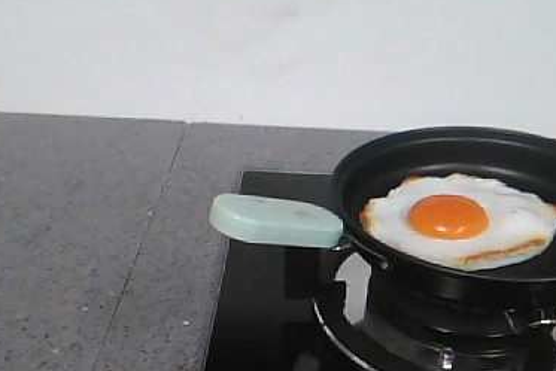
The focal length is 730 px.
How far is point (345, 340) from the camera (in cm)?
40.5
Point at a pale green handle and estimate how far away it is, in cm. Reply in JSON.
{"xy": [249, 218], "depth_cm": 31.1}
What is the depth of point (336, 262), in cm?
44.5
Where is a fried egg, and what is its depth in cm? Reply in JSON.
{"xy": [458, 221], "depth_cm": 38.8}
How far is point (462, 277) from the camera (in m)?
0.330
